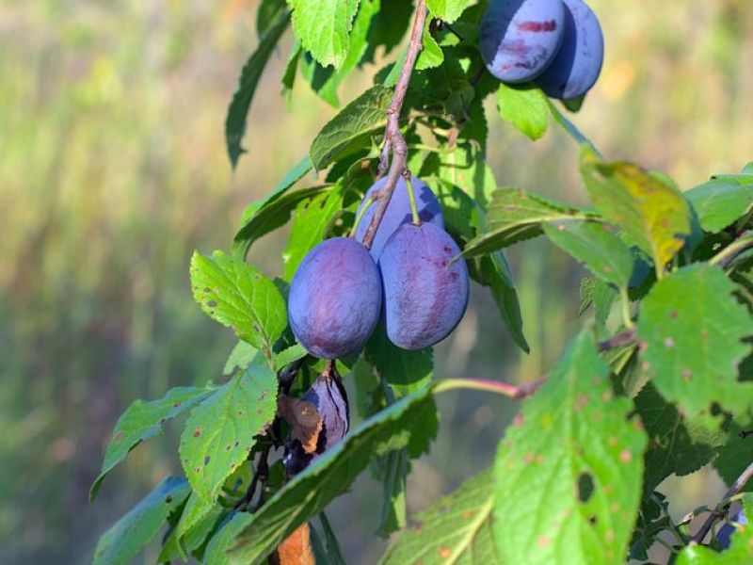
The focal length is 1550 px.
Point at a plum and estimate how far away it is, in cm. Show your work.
Location: (422, 285)
Endpoints: (420, 348), (424, 223)
Apparent size = √((424 - 420)² + (348 - 223)²) = 125 px
Real size ≈ 3.8 cm
Distance = focal length × real size / apparent size = 1550 × 3.8 / 125 = 47.1 cm
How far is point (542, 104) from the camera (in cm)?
56.7
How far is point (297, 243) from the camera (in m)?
0.552
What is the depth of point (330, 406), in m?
0.488
